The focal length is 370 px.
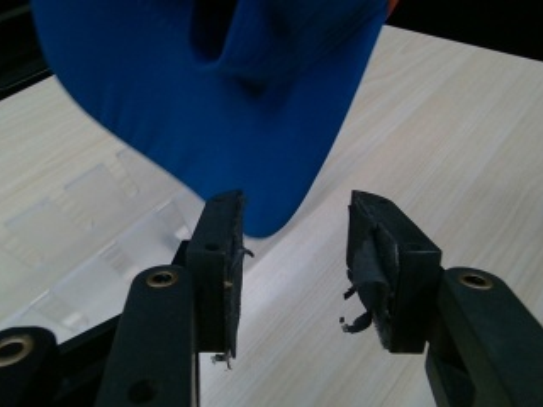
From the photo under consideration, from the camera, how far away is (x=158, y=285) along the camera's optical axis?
0.070 m

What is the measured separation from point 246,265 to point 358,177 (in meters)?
0.119

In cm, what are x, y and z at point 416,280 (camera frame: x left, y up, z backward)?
(-2.9, -1.6, -7.5)

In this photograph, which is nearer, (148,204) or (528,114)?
(148,204)

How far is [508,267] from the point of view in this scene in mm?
240

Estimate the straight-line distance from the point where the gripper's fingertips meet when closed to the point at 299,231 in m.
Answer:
0.161

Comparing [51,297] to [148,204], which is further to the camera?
[148,204]

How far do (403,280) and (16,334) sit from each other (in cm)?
7.0

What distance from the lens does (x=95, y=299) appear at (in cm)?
20.5

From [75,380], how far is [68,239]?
21.4cm

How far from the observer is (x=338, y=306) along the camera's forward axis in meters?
0.234

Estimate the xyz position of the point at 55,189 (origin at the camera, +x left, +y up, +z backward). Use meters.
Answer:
(0.194, 0.013, -0.326)

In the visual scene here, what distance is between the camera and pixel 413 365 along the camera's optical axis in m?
0.206

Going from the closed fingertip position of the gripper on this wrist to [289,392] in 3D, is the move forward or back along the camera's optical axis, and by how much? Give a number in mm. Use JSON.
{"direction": "forward", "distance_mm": 90}

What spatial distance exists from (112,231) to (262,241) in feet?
0.364

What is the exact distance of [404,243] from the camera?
77 mm

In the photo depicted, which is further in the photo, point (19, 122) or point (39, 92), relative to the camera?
point (39, 92)

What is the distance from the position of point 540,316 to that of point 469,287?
0.654 feet

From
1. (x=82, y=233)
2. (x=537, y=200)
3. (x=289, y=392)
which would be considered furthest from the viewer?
(x=537, y=200)

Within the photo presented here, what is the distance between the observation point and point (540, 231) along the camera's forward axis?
0.839 feet

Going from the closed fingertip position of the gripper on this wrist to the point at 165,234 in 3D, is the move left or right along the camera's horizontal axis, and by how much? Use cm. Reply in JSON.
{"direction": "left", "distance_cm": 7.2}

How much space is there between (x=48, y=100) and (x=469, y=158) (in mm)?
453

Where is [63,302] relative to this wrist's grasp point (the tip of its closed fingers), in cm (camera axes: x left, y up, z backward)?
(11.6, -4.4, -7.5)

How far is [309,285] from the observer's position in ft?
0.803

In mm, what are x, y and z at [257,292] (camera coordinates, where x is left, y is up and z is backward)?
(10, -59, -245)

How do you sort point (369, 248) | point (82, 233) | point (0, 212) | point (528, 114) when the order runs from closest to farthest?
point (369, 248)
point (82, 233)
point (0, 212)
point (528, 114)

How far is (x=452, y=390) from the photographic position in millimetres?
66
